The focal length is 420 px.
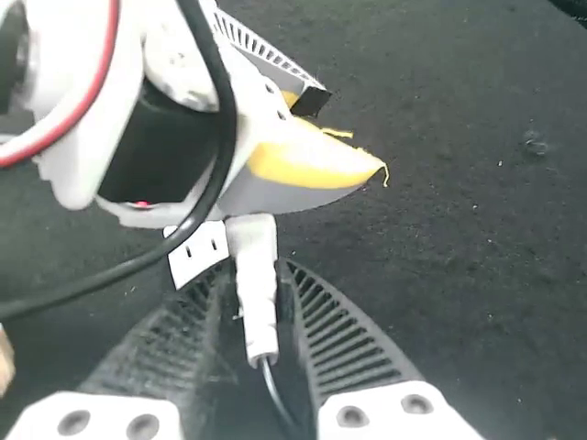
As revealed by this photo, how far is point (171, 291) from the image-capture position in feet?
0.654

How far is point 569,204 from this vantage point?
258 mm

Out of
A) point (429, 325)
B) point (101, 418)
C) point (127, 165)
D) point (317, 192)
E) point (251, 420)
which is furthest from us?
point (429, 325)

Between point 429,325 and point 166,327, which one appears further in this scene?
point 429,325

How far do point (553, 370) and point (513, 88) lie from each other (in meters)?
0.206

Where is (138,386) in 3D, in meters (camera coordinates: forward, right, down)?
(0.081, -0.029, 0.033)

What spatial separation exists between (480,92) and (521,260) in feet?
0.445

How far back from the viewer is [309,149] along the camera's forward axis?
0.110 m

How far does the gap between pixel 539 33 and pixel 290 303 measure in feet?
1.208

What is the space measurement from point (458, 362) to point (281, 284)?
0.121m

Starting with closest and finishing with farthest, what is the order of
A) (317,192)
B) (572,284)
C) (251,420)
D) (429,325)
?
1. (317,192)
2. (251,420)
3. (429,325)
4. (572,284)

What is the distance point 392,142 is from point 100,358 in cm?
20.2

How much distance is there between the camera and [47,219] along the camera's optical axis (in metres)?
0.209

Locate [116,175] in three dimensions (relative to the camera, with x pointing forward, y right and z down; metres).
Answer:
(0.094, -0.039, -0.009)

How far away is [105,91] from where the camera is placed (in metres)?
0.082

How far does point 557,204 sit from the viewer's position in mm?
257

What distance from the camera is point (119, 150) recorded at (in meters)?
0.089

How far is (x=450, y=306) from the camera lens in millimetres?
212

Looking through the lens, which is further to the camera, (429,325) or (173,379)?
(429,325)

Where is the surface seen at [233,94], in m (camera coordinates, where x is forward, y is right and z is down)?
(0.086, -0.011, -0.025)

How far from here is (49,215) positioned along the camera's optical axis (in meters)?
0.211

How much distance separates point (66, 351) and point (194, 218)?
0.125 meters
